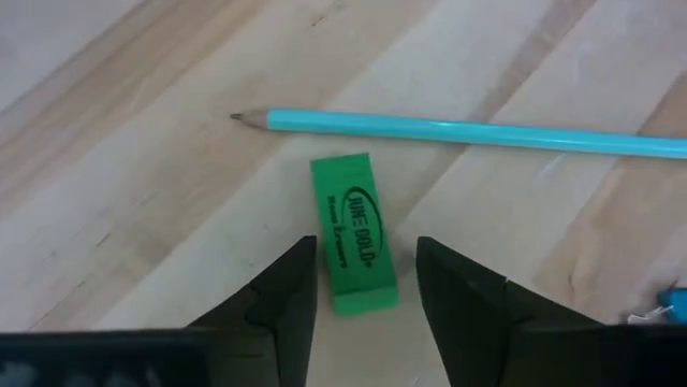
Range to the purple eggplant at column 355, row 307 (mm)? not in this picture
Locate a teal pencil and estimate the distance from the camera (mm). column 462, row 132, 117 mm
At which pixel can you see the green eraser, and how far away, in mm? column 353, row 249, 104 mm
